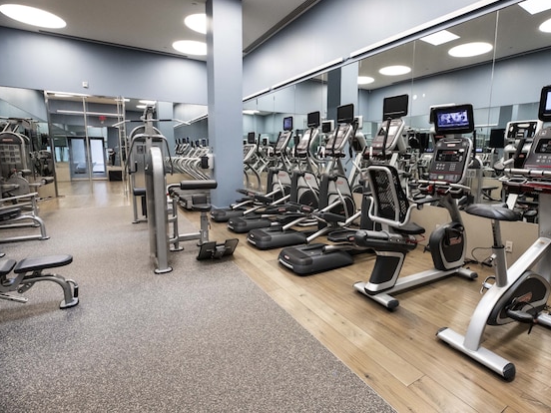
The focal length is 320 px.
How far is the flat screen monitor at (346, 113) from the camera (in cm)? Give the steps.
Endpoints: (345, 104), (345, 123)
Actual span: about 26.9 cm
Apparent span = 123 - 104 = 19 px
Depth = focal length * actual span / apparent span = 320 * 26.9 / 19 = 453.1 cm
